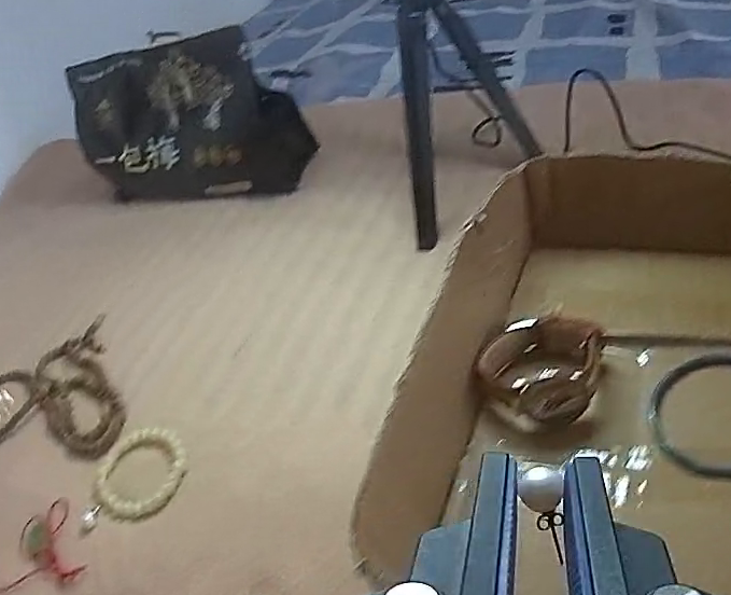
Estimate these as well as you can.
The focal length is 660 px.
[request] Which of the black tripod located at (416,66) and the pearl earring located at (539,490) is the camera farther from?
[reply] The black tripod.
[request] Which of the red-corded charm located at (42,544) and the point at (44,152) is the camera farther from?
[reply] The point at (44,152).
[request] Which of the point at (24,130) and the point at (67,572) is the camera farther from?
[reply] The point at (24,130).
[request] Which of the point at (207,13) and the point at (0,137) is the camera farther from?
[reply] The point at (207,13).
